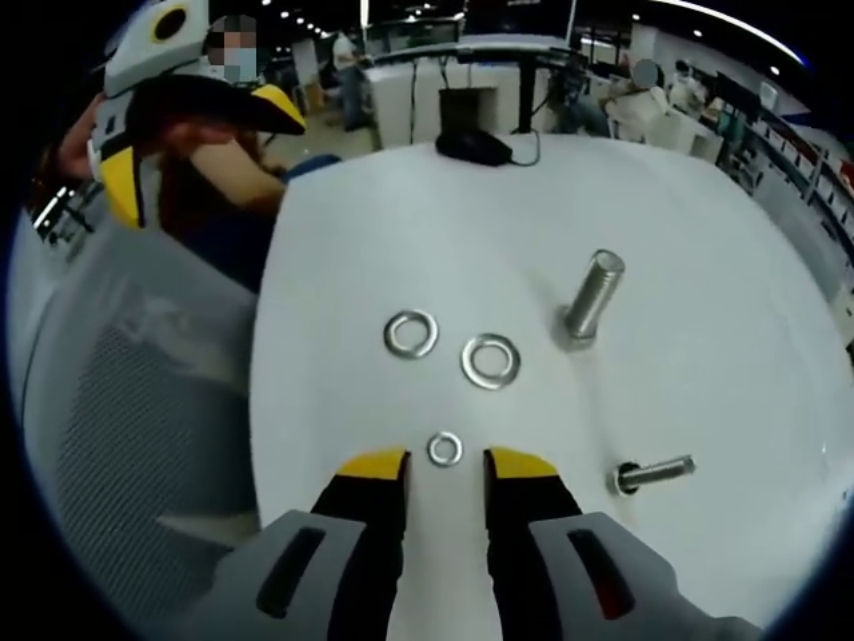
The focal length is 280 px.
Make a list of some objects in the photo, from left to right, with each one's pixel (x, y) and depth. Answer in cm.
silver metal washer: [391, 342]; 18.1 cm
white desk: [391, 86]; 136.1 cm
silver metal washer: [445, 437]; 14.6 cm
black computer mouse: [481, 147]; 30.8 cm
silver metal washer: [494, 382]; 16.1 cm
silver metal bolt: [581, 319]; 15.2 cm

